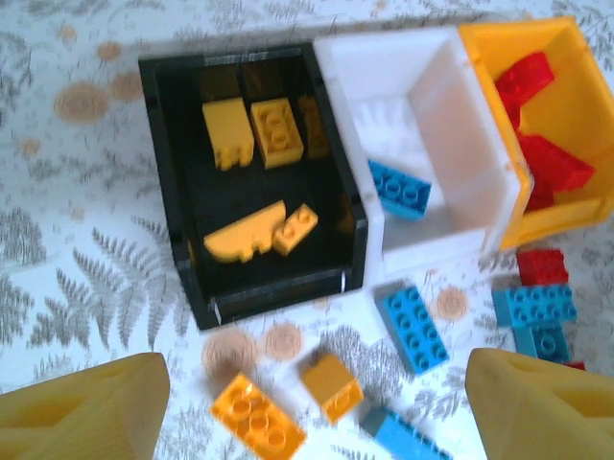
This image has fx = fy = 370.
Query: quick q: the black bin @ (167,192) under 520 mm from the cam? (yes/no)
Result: Yes.
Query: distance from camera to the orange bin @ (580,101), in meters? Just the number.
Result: 0.325
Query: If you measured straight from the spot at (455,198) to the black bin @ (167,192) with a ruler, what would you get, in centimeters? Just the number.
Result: 23.8
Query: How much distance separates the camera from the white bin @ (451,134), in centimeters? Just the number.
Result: 31.6
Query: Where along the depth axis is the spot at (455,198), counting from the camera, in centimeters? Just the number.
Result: 32.9
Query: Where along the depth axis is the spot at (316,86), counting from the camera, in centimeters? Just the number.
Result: 26.0
